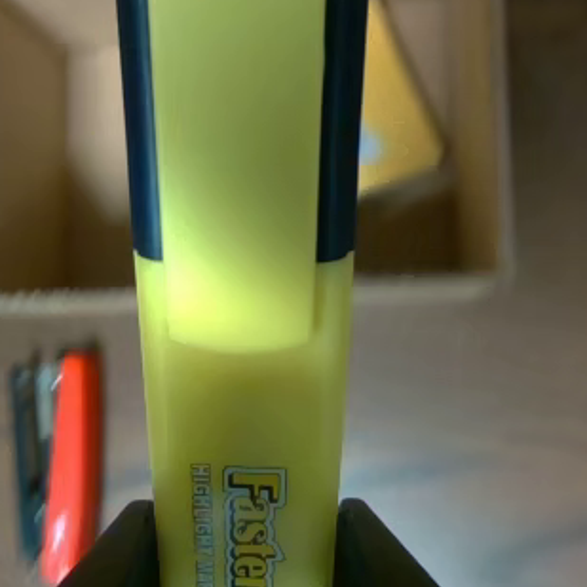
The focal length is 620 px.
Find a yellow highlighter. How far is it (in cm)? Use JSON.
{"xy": [240, 52], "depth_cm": 6.0}
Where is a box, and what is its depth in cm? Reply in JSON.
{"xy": [21, 246], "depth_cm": 26.6}
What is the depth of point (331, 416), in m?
0.074
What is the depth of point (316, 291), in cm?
6.8
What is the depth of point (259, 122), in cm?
6.1
